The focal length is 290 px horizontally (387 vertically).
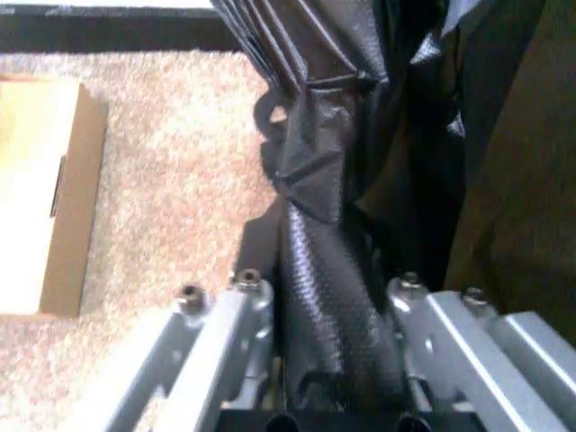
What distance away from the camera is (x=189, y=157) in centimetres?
37.0

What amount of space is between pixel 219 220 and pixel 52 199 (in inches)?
6.82

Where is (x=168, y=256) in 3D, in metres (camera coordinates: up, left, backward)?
(-0.034, 0.138, -0.340)

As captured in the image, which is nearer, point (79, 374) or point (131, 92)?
point (79, 374)

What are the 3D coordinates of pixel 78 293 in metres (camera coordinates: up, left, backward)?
(-0.064, 0.235, -0.324)

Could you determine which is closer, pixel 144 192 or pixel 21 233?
pixel 21 233

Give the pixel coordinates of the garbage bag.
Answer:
(328, 297)

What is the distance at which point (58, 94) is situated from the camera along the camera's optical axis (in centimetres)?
33.1

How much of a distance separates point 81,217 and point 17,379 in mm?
138

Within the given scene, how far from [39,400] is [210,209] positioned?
228mm

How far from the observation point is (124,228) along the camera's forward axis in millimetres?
346

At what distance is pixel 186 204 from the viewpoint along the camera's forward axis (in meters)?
0.355

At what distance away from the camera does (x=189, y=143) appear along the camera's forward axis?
0.375 metres

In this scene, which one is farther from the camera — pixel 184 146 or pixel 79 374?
pixel 184 146

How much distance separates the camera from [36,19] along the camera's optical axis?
386 mm

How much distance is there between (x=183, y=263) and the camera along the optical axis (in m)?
0.339

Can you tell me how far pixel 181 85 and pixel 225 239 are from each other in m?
0.176

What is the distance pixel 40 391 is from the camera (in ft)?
0.975
